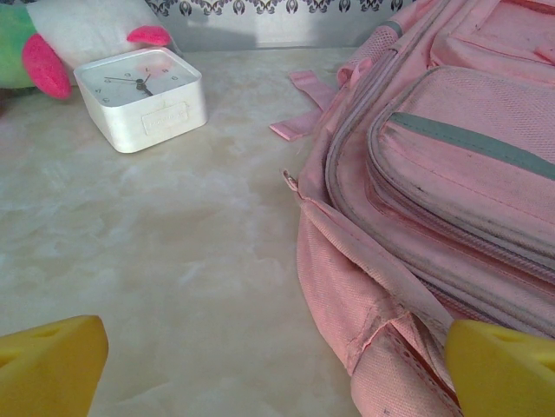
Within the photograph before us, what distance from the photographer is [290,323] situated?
0.172 metres

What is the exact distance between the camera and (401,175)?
0.538 ft

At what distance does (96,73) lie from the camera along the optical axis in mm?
283

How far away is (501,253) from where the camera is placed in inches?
5.38

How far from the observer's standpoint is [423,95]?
0.212 metres

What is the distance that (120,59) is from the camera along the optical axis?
292mm

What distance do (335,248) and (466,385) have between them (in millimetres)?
76

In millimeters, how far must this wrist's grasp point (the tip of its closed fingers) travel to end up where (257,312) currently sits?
85

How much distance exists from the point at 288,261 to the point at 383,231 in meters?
0.061

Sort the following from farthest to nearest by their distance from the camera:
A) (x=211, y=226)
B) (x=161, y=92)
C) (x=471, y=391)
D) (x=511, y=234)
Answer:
(x=161, y=92) > (x=211, y=226) > (x=511, y=234) > (x=471, y=391)

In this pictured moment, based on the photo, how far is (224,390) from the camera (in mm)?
151

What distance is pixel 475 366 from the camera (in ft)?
0.267

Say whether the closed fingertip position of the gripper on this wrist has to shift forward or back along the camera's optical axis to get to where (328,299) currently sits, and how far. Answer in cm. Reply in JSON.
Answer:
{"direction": "forward", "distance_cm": 5.8}

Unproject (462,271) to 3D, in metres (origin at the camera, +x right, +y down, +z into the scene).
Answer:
(0.079, 0.025, 0.141)

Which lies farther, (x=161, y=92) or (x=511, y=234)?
(x=161, y=92)

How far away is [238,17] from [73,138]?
22.8 centimetres

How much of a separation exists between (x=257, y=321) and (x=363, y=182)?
9.3cm

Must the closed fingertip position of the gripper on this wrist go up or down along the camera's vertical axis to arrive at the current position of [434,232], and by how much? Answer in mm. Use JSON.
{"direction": "up", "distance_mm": 25}

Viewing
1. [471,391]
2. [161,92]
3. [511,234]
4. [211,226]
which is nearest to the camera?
[471,391]

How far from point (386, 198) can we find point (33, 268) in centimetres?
20.2

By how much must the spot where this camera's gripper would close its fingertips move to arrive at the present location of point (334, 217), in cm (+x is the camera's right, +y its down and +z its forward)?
(2.8, -3.1, 6.3)

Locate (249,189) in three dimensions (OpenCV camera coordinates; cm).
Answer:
(-1.6, -1.5, 23.9)

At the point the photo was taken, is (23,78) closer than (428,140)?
No

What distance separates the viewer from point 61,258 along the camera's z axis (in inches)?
7.93

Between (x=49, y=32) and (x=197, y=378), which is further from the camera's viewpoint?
(x=49, y=32)

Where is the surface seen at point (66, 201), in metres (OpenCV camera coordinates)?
(-0.142, -0.006, 0.234)

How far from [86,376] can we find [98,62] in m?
0.280
